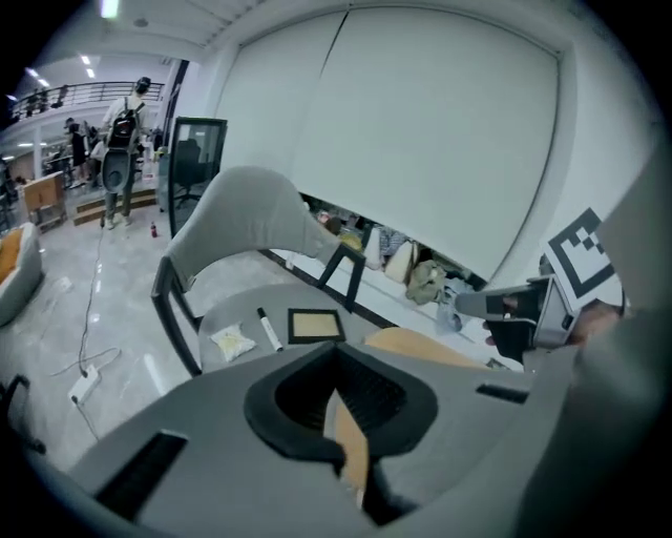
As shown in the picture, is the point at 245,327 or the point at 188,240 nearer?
the point at 188,240

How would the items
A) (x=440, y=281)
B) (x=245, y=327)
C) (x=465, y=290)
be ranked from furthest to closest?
(x=465, y=290) > (x=440, y=281) > (x=245, y=327)

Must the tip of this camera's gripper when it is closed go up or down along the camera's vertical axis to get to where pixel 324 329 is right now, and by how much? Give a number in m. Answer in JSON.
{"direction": "down", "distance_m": 0.124}

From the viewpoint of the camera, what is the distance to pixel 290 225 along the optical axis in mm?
530

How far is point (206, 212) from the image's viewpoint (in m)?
0.33

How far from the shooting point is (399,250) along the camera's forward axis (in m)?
0.87

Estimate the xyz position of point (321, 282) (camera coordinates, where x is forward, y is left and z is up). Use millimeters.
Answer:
(616, 50, -63)

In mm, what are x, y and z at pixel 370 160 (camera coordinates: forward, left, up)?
(916, -232, 693)

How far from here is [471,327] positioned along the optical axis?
0.78 metres

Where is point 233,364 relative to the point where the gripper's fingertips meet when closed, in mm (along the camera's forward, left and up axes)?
(157, 218, -150)

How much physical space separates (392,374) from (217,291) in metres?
1.17

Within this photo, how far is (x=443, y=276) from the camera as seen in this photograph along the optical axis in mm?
825

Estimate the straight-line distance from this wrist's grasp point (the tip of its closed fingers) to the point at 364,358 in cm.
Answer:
3.0

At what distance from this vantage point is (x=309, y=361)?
0.254 feet

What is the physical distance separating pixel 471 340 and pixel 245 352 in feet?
4.08

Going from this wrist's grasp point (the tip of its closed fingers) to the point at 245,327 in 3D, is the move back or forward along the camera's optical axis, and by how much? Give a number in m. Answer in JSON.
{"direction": "forward", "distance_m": 0.245}

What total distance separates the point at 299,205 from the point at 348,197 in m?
0.65

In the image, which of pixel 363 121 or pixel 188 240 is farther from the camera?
pixel 363 121

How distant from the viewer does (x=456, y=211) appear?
0.80 meters

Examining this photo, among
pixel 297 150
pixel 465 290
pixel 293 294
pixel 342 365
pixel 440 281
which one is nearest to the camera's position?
pixel 342 365

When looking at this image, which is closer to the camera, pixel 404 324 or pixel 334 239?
pixel 334 239

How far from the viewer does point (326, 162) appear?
1.05 metres

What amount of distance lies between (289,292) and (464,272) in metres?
1.33

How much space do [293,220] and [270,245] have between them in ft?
0.40

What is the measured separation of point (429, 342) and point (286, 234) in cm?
63.3

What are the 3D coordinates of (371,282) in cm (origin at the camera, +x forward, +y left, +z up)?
(98.9, -23.1, -10.2)

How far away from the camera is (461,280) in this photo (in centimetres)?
97.5
